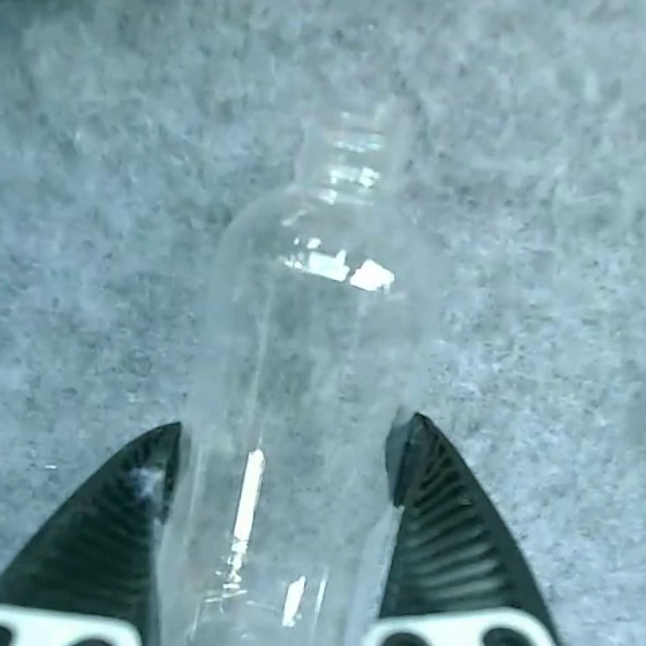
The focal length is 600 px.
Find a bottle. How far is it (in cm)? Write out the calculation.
Position in the image: (323, 290)
Edges: (198, 358), (401, 395)
Size in pixels = √((401 - 198)² + (395 - 358)²) = 206 px
Actual size ≈ 4.6 cm
Depth = focal length × actual size / size in pixels = 600 × 4.6 / 206 = 13.4 cm
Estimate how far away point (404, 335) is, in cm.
13.2
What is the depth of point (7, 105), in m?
0.122
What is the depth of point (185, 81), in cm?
12.2
